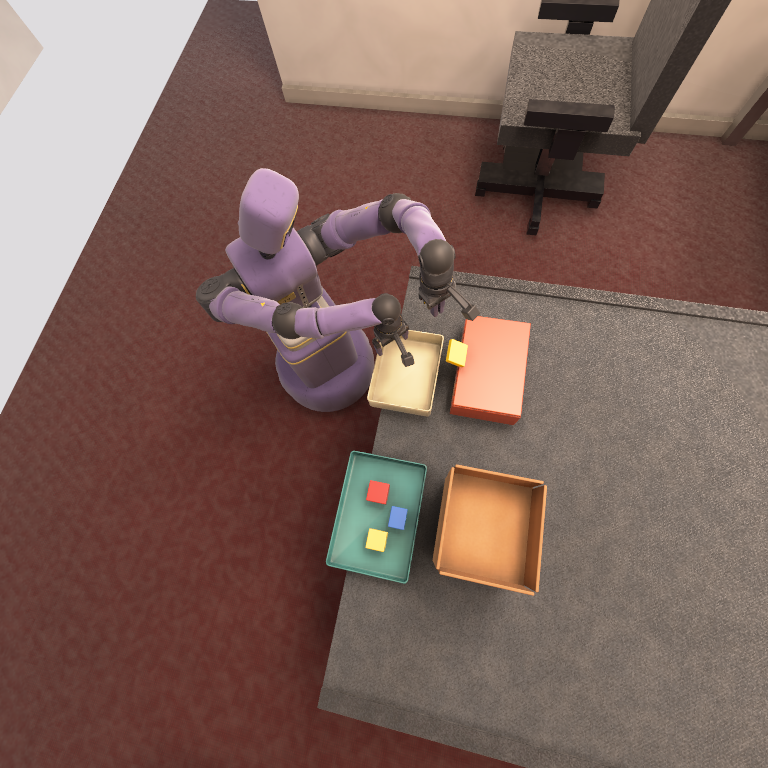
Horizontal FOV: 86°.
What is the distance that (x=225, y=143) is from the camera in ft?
8.149

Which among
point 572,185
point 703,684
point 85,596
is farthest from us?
point 572,185

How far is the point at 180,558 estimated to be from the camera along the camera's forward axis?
173.7cm

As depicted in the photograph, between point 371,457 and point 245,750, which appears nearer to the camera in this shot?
point 371,457

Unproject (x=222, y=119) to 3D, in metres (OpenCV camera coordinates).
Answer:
(-0.999, -1.636, 2.551)

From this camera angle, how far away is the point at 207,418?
1929 millimetres

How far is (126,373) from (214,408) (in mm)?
510

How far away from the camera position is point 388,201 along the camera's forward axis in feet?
2.917

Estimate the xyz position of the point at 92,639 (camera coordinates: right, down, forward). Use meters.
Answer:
(-1.175, 1.030, 1.663)

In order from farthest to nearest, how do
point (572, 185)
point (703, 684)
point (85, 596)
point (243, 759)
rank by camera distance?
1. point (572, 185)
2. point (85, 596)
3. point (243, 759)
4. point (703, 684)

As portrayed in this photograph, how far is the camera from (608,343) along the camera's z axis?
1.145 meters

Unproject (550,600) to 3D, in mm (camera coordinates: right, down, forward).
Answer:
(386, 502, 956)

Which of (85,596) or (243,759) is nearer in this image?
(243,759)

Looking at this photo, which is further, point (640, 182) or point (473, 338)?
point (640, 182)

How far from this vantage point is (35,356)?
2106 millimetres

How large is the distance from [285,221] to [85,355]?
1.856 m

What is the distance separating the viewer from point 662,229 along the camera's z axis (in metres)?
2.071

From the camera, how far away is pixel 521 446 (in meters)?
1.073

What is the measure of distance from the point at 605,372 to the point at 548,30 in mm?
1851

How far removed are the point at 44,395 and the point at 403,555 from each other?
2034 mm

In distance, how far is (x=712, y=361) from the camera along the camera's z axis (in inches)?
43.59

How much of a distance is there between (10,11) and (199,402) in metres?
3.030

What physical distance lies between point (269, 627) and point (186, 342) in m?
1.360
